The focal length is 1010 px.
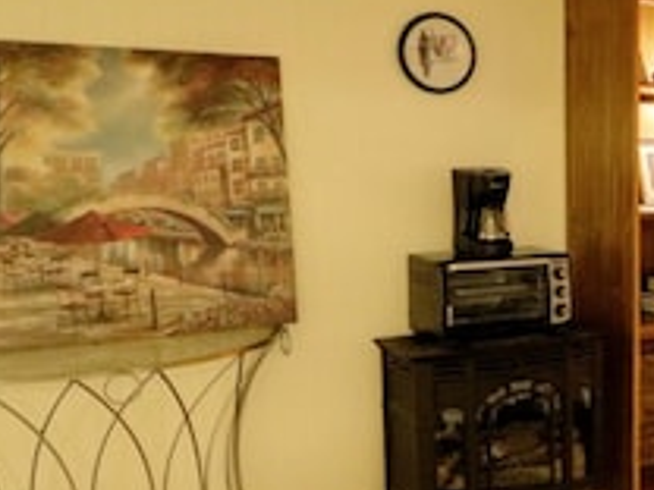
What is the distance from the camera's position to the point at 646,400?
13.6ft

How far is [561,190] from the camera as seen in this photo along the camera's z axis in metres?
3.91

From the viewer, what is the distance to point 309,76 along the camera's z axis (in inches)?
139

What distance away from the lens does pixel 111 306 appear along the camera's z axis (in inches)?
132

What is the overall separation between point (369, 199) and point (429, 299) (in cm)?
43

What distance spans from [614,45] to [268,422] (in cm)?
181

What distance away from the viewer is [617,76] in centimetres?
356

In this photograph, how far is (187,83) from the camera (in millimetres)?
3379

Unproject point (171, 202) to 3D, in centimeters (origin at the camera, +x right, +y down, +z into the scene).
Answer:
(-46, -13, 338)

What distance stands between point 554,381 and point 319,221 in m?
0.99

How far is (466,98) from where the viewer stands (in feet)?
12.3

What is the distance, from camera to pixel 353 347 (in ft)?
12.0

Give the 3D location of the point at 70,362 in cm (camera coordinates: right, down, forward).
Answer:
(-69, 34, 312)

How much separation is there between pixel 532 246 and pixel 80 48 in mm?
1709

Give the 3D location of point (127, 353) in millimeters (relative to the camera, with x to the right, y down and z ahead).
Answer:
(-549, 318, 3158)

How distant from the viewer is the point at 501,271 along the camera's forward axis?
3466 mm

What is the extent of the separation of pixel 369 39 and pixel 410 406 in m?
1.29

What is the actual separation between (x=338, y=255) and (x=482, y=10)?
42.0 inches
